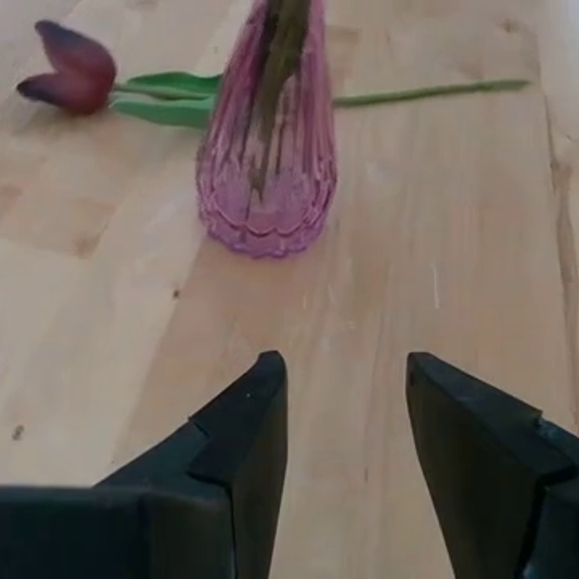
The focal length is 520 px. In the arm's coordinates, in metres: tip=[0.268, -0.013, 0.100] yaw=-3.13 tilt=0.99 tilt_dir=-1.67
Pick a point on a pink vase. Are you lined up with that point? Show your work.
Pink vase: pixel (264, 217)
Where the gripper would land if lowered straight down: (280, 511)
Error right in the picture: about -0.014 m
Error up in the picture: about 0.118 m
Picture right, in the arm's axes = (cos(yaw), sin(yaw)) = (cos(-3.13), sin(-3.13)) = (-1.000, -0.012)
Picture up, in the arm's axes = (-sin(yaw), cos(yaw)) = (0.012, -1.000)
Move = error right * picture right + error up * picture up = -0.014 * (-1.000, -0.012) + 0.118 * (0.012, -1.000) = (0.015, -0.118) m
Goal = tip + move = (0.268, -0.013) + (0.015, -0.118) = (0.283, -0.131) m
Distance to move = sqrt(0.015^2 + (-0.118)^2) = 0.119 m
Lined up (within 0.02 m)? 0.119 >= 0.02, so no
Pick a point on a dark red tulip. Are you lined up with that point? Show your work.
Dark red tulip: pixel (74, 87)
Where the gripper would land if lowered straight down: (280, 511)
Error right in the picture: about -0.120 m
Error up in the picture: about 0.208 m
Picture right, in the arm's axes = (cos(yaw), sin(yaw)) = (cos(-3.13), sin(-3.13)) = (-1.000, -0.012)
Picture up, in the arm's axes = (-sin(yaw), cos(yaw)) = (0.012, -1.000)
Move = error right * picture right + error up * picture up = -0.120 * (-1.000, -0.012) + 0.208 * (0.012, -1.000) = (0.122, -0.207) m
Goal = tip + move = (0.268, -0.013) + (0.122, -0.207) = (0.390, -0.220) m
Distance to move = sqrt(0.122^2 + (-0.207)^2) = 0.240 m
Lined up (within 0.02 m)? 0.240 >= 0.02, so no
